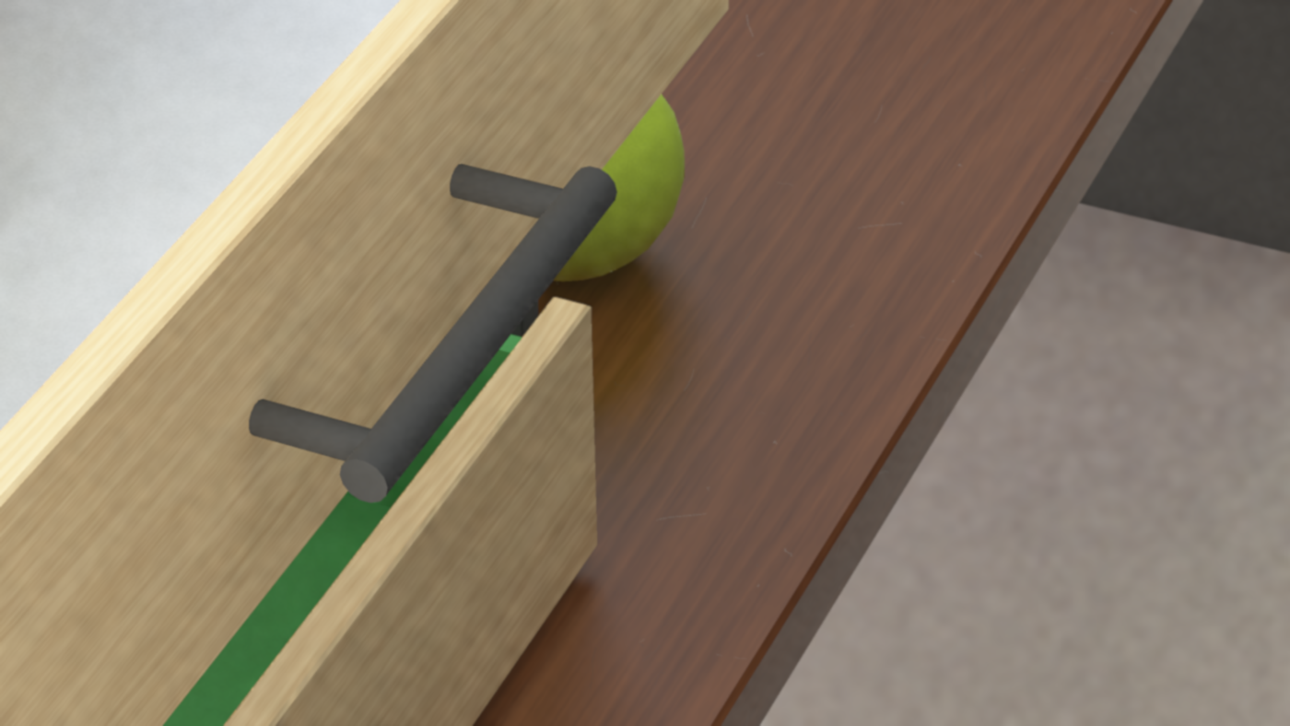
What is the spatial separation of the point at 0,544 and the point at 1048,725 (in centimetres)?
153.7

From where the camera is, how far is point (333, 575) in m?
1.081

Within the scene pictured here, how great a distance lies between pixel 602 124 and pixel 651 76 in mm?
31

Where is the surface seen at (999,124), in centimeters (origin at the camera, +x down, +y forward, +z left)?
(-8.6, 128.5, -12.8)

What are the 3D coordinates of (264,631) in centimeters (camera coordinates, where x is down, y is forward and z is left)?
(8.0, 106.1, 11.3)

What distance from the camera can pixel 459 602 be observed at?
39.20 inches

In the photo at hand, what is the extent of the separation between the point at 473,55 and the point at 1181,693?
1.430 m

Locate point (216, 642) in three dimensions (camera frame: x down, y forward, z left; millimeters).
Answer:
(59, 751, 90)

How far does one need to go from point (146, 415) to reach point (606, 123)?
0.224 metres

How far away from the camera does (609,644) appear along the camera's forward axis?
3.501ft

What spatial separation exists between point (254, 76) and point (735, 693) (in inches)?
9.75

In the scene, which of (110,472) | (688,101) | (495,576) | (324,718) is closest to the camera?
(110,472)

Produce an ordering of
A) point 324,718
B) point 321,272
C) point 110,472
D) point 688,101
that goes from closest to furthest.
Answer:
1. point 110,472
2. point 321,272
3. point 324,718
4. point 688,101

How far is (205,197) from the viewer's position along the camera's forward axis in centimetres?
88.5

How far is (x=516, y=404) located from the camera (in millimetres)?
1000

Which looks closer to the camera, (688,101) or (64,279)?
(64,279)

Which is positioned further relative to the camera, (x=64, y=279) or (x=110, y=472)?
(x=64, y=279)

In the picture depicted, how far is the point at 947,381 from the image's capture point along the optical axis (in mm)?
1184

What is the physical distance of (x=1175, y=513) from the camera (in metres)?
2.291

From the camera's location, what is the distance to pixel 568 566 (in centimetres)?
107.2

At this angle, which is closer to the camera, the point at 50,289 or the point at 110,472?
the point at 110,472

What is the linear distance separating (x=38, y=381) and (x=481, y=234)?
108 millimetres

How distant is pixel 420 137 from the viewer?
785 millimetres
